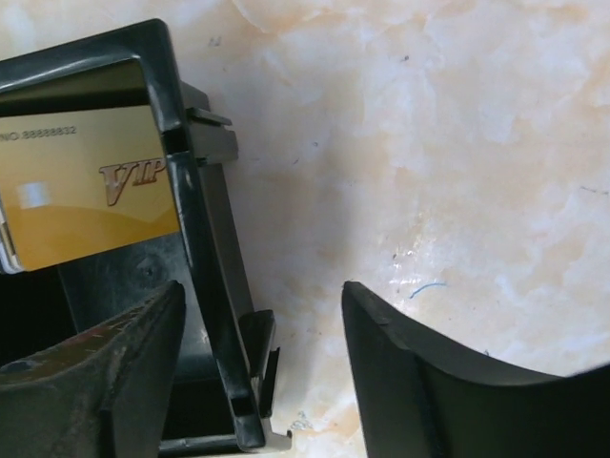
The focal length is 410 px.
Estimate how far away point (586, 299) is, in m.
0.20
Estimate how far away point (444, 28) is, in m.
0.18
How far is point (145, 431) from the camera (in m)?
0.10
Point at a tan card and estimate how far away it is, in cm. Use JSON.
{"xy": [77, 161], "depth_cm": 15.4}
